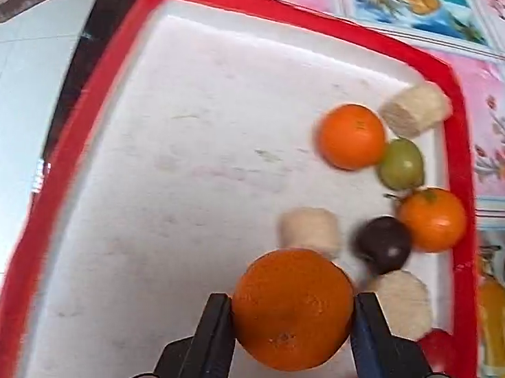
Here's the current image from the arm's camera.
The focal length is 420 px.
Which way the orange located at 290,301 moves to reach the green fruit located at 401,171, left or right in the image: right.
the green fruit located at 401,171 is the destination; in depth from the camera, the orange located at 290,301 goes farther
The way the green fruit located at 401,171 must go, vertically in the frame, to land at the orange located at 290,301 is down.
